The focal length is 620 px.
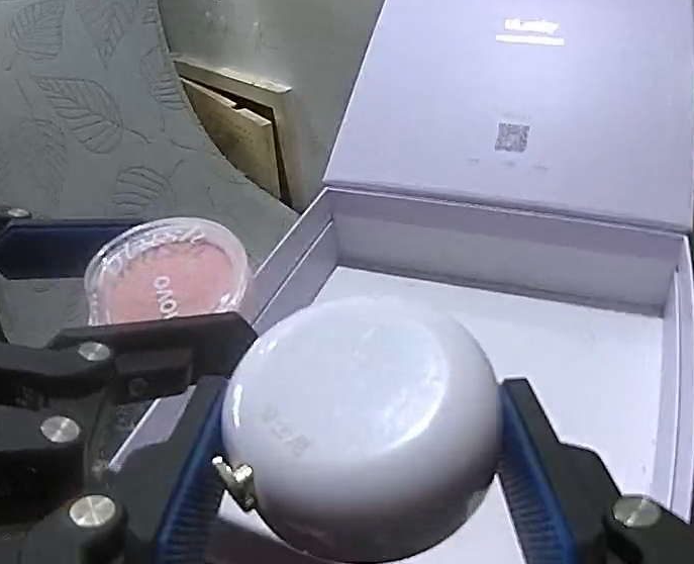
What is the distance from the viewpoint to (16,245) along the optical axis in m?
0.173

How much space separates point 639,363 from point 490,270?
0.360 feet

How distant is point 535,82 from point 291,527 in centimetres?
33.9

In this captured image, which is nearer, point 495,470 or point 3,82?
point 495,470

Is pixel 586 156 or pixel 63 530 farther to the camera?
pixel 586 156

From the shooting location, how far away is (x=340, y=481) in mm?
96

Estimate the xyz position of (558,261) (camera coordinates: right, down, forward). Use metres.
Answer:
(0.125, -0.011, 0.355)

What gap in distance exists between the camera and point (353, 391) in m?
0.103

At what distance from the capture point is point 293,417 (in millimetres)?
100

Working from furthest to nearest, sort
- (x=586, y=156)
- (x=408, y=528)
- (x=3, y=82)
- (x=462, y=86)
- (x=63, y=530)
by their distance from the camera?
1. (x=3, y=82)
2. (x=462, y=86)
3. (x=586, y=156)
4. (x=408, y=528)
5. (x=63, y=530)

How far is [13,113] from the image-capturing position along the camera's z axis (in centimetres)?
75.1

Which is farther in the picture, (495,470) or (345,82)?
(345,82)

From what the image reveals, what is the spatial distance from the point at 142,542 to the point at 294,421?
0.033m

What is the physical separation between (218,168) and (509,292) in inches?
27.18

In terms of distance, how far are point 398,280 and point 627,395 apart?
0.164m

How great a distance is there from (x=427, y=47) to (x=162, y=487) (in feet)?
1.236

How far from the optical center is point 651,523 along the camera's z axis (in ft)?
0.245

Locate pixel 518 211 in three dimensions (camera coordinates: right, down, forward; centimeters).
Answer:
(9.9, -3.9, 34.6)

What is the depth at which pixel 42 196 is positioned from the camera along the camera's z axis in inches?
30.98

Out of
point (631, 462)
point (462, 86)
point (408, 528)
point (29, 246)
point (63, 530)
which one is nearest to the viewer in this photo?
point (63, 530)

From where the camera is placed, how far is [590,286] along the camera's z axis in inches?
14.01

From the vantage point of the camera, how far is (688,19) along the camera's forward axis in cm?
34.4

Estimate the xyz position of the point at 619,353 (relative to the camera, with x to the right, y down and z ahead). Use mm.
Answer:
(153, 42, 326)
